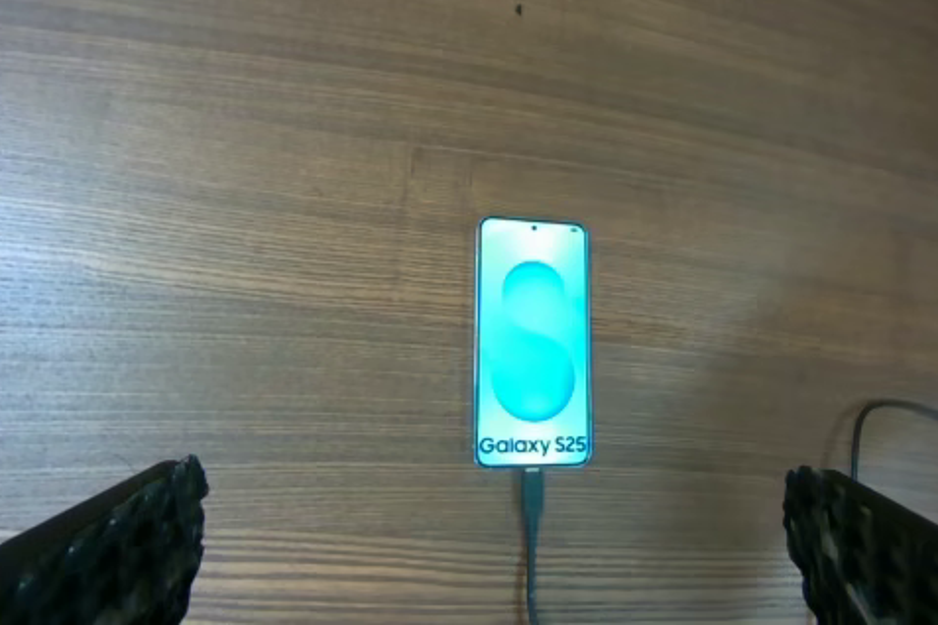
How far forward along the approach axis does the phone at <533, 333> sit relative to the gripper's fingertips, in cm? 25.5
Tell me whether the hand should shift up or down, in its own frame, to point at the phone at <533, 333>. down
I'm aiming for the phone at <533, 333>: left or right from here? right
